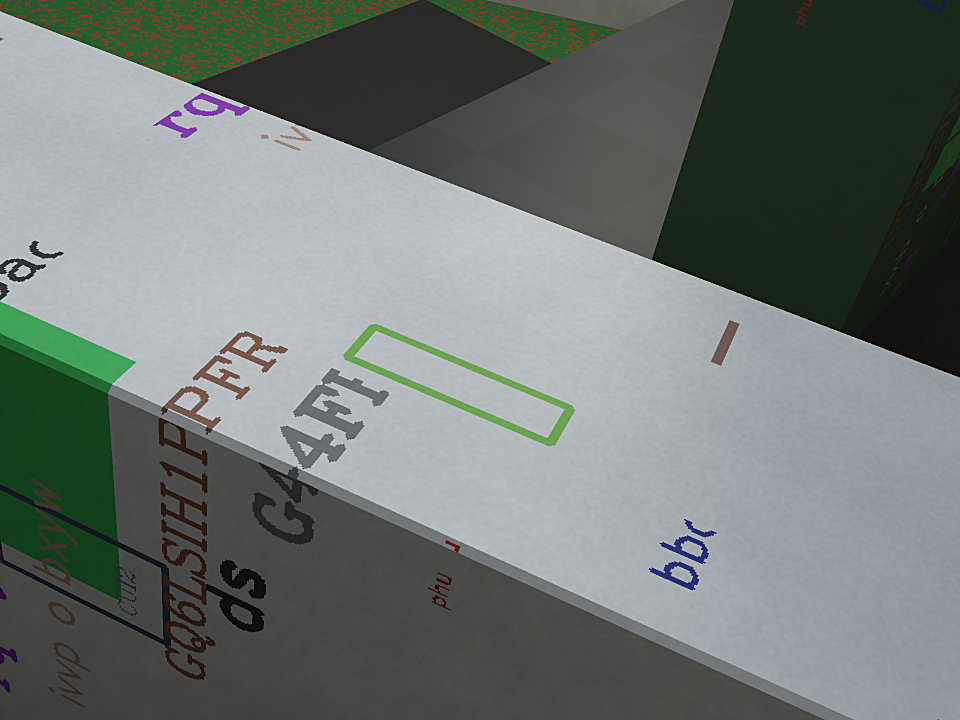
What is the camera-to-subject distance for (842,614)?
11.8 centimetres

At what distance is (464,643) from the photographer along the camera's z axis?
0.126 meters

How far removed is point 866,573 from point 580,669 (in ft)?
0.105

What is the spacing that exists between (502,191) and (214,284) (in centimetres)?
20.7

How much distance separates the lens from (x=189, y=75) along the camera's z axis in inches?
85.90

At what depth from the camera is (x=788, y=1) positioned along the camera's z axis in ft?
0.843

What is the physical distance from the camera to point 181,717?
162 mm

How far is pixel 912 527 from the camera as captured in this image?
130 mm

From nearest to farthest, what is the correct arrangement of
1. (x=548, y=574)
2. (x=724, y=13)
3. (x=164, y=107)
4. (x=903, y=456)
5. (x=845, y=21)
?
(x=548, y=574) < (x=903, y=456) < (x=164, y=107) < (x=845, y=21) < (x=724, y=13)

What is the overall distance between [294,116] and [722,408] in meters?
1.669

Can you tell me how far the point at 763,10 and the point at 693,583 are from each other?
18.0 cm

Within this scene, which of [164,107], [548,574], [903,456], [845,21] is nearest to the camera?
[548,574]

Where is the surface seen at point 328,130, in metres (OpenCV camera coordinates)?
(-0.224, -0.340, 1.724)

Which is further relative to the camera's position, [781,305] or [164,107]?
[781,305]

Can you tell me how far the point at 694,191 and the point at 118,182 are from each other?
0.573 feet

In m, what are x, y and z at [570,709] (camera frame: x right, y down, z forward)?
(0.010, 0.037, 0.125)

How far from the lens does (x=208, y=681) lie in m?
0.153

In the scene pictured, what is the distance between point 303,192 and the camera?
16.0 cm

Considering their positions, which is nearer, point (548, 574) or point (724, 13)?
point (548, 574)

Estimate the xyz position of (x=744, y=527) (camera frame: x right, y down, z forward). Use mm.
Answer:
(29, 18, 125)

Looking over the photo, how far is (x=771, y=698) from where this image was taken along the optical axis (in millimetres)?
111

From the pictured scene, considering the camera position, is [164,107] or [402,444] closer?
[402,444]
